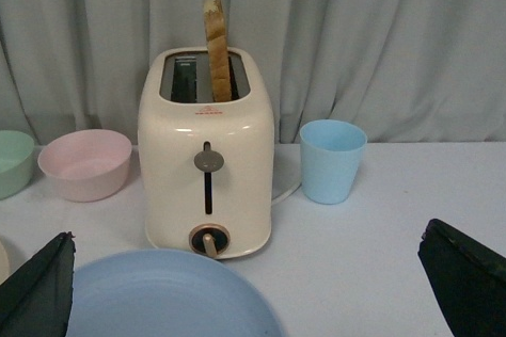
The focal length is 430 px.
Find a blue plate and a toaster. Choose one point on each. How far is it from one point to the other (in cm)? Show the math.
Blue plate: pixel (163, 318), depth ≈ 37.1 cm
Toaster: pixel (206, 150), depth ≈ 35.2 cm
Difference in the image plane ≈ 15.2 cm
Depth difference = 37.1 - 35.2 = 1.9 cm
Total distance = sqrt(difference in the image plane^2 + depth difference^2) = sqrt(15.2^2 + 1.9^2) = 15.3 cm
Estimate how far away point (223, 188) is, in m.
0.381
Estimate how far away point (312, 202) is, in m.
0.516
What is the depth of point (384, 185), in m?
0.541
